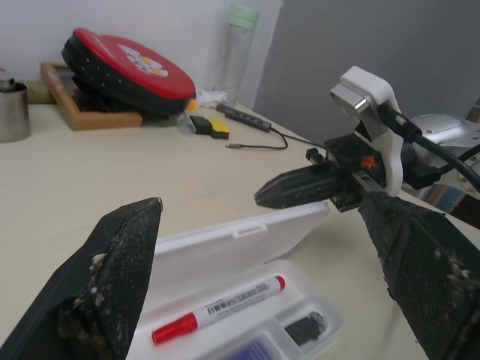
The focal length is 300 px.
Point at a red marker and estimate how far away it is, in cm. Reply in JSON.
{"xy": [212, 313], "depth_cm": 24.9}
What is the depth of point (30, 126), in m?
0.468
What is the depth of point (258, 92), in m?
0.965
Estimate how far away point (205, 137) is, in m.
0.593
